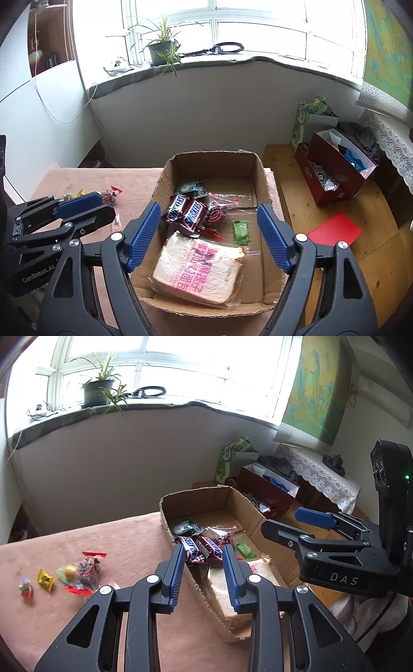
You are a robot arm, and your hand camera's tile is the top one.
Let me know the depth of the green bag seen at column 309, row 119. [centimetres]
Approximately 58.1 centimetres.

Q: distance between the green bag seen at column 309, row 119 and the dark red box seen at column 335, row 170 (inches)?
Approximately 9.9 inches.

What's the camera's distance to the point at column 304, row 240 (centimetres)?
Approximately 6.7 centimetres.

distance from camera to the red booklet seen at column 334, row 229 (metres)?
Approximately 0.386 metres.

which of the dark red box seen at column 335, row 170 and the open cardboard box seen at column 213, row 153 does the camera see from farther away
The dark red box.

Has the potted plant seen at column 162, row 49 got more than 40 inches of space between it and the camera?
No.

